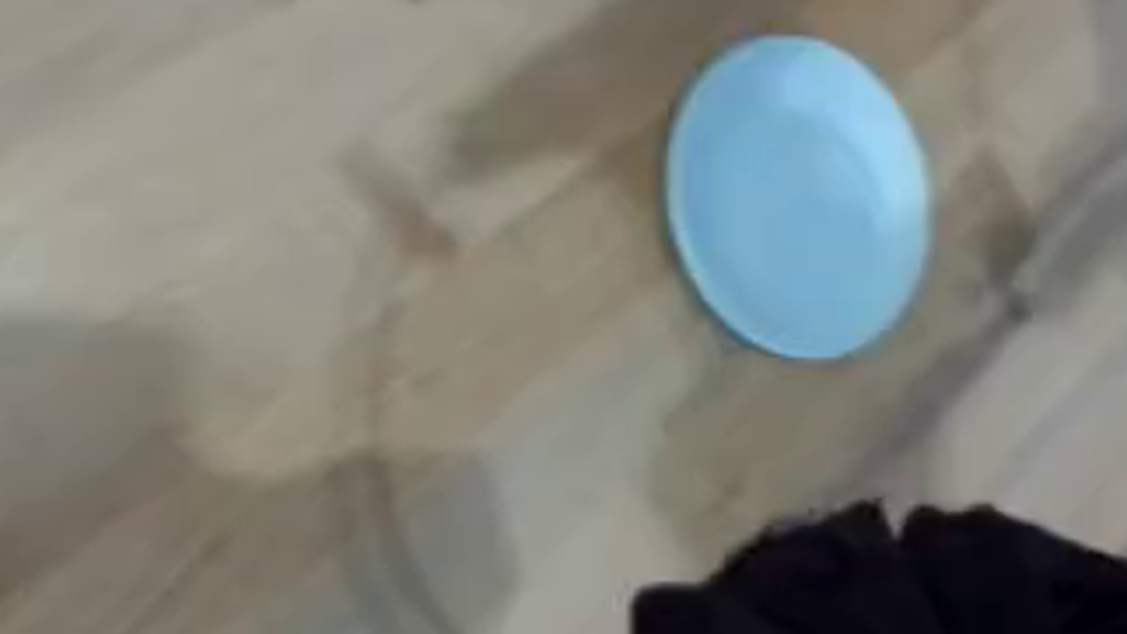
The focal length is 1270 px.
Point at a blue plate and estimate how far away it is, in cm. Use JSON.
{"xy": [796, 159], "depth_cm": 45.2}
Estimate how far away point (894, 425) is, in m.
0.476
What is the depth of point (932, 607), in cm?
17.0
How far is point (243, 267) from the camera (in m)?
0.359
